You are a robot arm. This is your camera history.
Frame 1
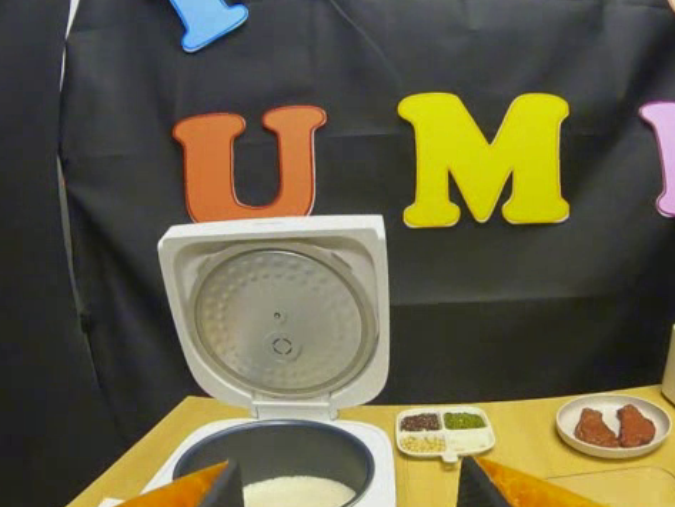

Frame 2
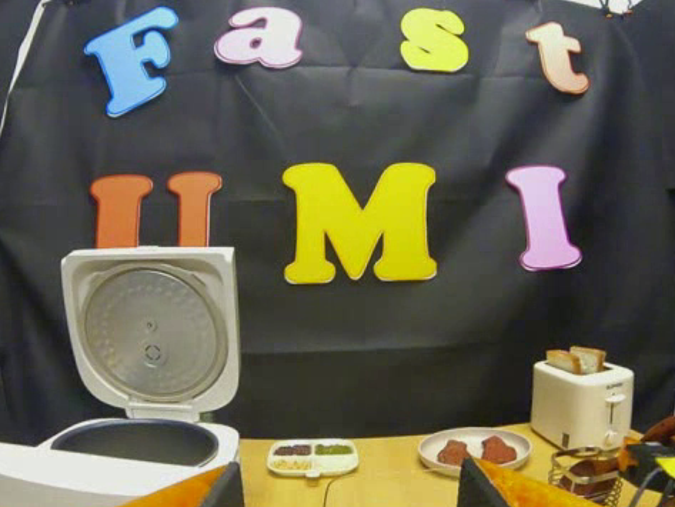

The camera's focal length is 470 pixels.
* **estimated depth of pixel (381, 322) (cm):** 96.3
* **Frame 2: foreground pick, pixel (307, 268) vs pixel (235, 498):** pixel (235, 498)
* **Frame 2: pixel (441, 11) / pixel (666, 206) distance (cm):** 84.6
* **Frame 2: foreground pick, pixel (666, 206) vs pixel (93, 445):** pixel (93, 445)
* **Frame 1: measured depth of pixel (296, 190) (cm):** 85.1
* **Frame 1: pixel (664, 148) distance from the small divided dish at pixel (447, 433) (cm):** 76.9
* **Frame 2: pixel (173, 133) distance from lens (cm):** 97.8
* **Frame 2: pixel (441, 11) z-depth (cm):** 108.6
